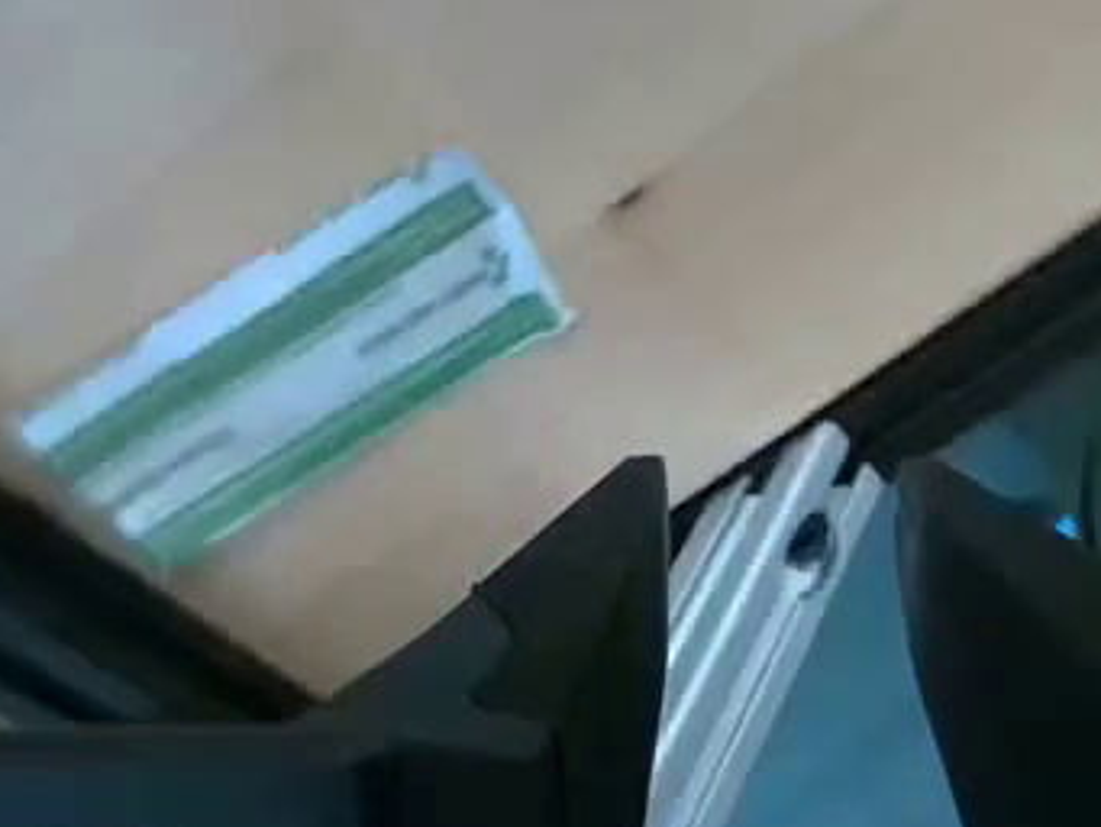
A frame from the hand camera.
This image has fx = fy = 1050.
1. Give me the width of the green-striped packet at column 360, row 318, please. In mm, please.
Maybe 37 millimeters.
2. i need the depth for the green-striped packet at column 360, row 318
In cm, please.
About 17 centimeters.
